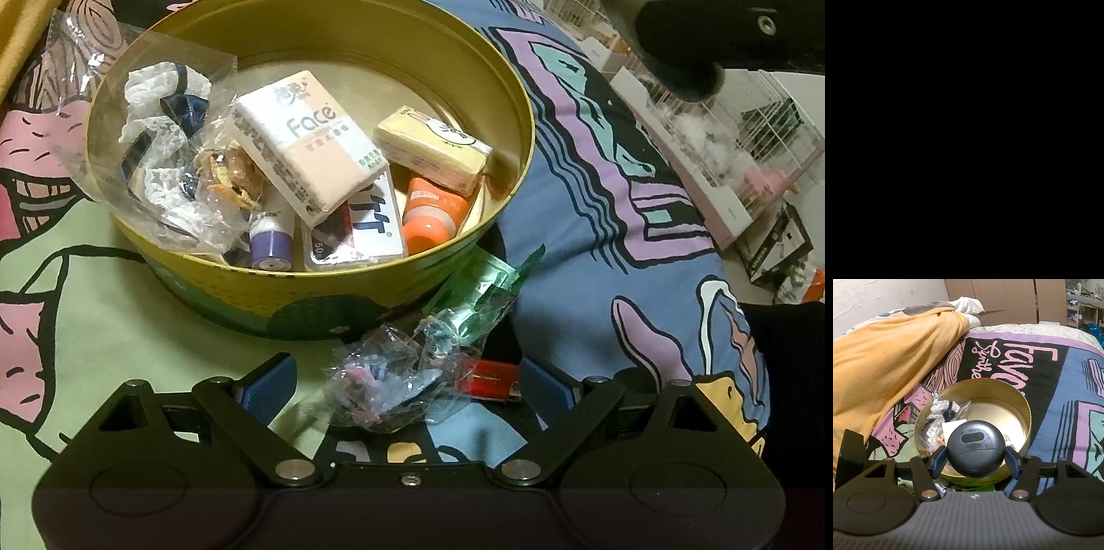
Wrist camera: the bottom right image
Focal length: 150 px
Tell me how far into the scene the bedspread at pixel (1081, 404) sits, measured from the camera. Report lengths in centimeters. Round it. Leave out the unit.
35
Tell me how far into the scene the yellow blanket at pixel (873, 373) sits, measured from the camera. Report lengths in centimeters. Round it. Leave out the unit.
45
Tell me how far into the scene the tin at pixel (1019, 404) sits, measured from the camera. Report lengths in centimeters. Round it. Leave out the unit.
38
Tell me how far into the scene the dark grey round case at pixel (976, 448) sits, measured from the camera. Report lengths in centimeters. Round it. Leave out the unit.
12
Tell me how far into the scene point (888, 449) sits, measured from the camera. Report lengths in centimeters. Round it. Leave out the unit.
44
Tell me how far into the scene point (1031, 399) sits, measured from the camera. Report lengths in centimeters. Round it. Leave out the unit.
42
